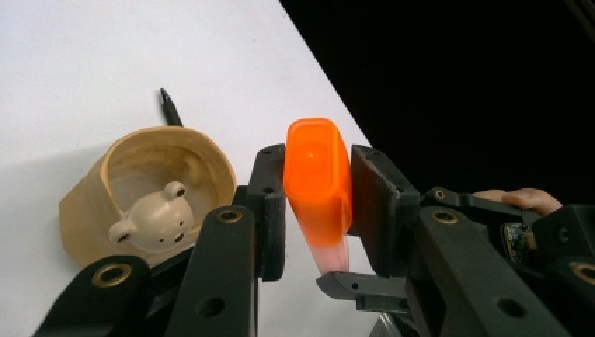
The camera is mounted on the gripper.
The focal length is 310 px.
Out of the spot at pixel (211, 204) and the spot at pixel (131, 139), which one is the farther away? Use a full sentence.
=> Out of the spot at pixel (211, 204) and the spot at pixel (131, 139), the one further from the camera is the spot at pixel (211, 204).
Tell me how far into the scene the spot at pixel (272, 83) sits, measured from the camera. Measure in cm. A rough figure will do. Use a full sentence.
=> Relative to the camera, the spot at pixel (272, 83) sits at a depth of 40 centimeters.
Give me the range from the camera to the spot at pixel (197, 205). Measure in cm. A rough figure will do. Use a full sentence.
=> The image puts the spot at pixel (197, 205) at a depth of 22 centimeters.
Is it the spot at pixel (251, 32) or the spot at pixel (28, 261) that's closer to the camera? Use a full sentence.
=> In the depth comparison of the spot at pixel (251, 32) and the spot at pixel (28, 261), the closer one is the spot at pixel (28, 261).
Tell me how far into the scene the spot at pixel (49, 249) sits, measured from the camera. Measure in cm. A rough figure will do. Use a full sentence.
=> In camera coordinates, the spot at pixel (49, 249) has a depth of 18 centimeters.
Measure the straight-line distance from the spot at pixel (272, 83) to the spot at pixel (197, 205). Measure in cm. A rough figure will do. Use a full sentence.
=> The spot at pixel (272, 83) and the spot at pixel (197, 205) are 23 centimeters apart.
